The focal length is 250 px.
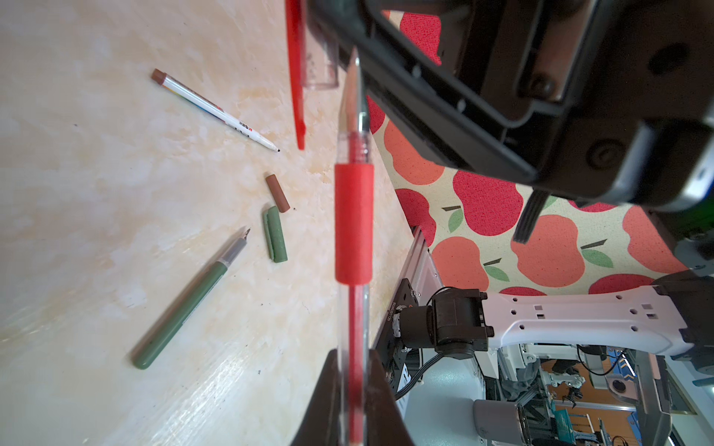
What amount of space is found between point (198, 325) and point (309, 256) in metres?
0.14

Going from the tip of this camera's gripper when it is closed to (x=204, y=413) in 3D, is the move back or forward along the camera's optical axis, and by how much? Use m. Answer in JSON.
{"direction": "forward", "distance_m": 0.091}

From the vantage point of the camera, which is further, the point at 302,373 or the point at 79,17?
the point at 302,373

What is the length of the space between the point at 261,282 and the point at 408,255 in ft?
1.32

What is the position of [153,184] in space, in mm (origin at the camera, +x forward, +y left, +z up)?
(195, 154, 24)

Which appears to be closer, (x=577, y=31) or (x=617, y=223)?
(x=577, y=31)

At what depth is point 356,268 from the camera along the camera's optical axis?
66mm

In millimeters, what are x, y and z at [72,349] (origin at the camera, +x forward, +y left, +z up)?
(142, 159, -70)

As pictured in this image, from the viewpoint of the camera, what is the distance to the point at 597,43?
68 millimetres

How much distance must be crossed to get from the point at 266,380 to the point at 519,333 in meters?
0.32

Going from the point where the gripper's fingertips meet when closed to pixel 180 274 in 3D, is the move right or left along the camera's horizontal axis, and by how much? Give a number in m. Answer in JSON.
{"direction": "left", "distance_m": 0.133}

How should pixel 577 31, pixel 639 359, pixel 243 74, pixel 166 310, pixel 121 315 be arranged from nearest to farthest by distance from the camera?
pixel 577 31
pixel 121 315
pixel 166 310
pixel 243 74
pixel 639 359

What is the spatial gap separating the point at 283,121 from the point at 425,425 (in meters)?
0.53

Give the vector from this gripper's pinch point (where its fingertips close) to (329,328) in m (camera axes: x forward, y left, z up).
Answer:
(0.219, 0.027, -0.078)

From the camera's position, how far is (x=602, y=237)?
0.54m

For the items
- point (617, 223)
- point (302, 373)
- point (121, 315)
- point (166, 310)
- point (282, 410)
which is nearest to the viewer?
point (121, 315)

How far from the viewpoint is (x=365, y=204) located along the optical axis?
0.06 metres

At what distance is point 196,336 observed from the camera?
0.633 ft

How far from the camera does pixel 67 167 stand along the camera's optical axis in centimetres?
15.8

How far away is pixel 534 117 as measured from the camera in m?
0.07

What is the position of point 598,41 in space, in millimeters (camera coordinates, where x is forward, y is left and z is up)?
(68, -67, 45)

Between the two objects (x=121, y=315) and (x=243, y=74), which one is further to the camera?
(x=243, y=74)

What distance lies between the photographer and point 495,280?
67.6 cm

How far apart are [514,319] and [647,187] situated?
0.33 m

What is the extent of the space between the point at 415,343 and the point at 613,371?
2.016ft

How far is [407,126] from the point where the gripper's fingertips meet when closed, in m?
0.09

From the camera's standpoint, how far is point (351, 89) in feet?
0.20
